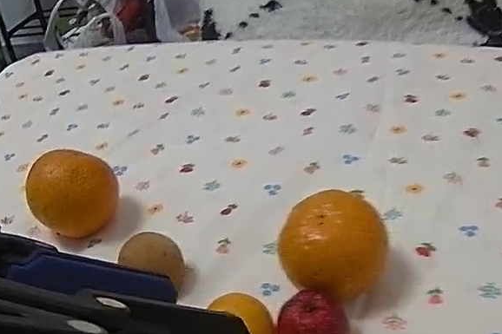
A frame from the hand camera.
To nest the small orange near (71, 188) onto the red fruit near (312, 325), which horizontal direction must the small orange near (71, 188) move as the camera sees it: left or right?
[A] right
[B] left
[A]
From which side should air be blown at the small orange near (71, 188) to move it away from the photo's middle, left or right?
[A] right
[B] left
[A]
Suppose the image is rotated 180 degrees. Which of the red fruit near (312, 325) or the large orange near (332, 246) would end up nearer the bottom edge?
[A] the red fruit
[B] the large orange
[B]
With the camera turning rightward, would whatever is at the centre of the current view leave the shot later or earlier than the large orange near (332, 246)?
[A] earlier
[B] later
[A]
